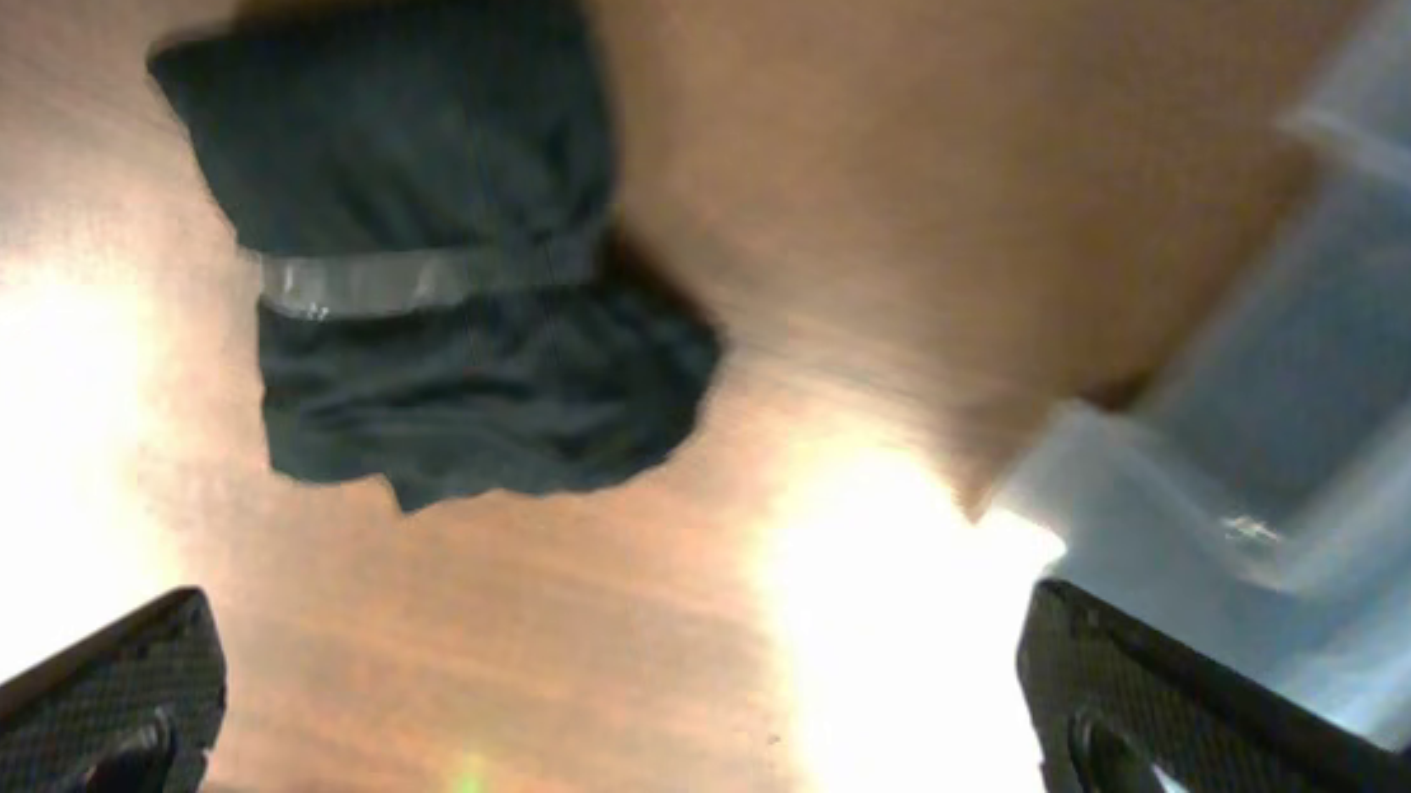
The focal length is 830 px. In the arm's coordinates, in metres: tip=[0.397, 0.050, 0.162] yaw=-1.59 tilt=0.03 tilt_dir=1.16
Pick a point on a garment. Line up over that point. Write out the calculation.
Garment: at (491, 364)
Spot straight below the gripper: (647, 198)
Gap right in the image ~ -0.042 m
Gap up in the image ~ -0.039 m
Image right, in the arm's axes = (cos(yaw), sin(yaw)) = (cos(-1.59), sin(-1.59)) = (-0.019, -1.000)
Image up, in the arm's axes = (-sin(yaw), cos(yaw)) = (1.000, -0.019)
Move = gap right * image right + gap up * image up = -0.042 * (-0.019, -1.000) + (-0.039) * (1.000, -0.019) = (-0.038, 0.043) m
New position = tip + move = (0.397, 0.050) + (-0.038, 0.043) = (0.359, 0.093) m
Distance to move = sqrt((-0.038)**2 + 0.043**2) = 0.057 m
Lined up already (within 0.02 m)? 0.057 >= 0.02, so no
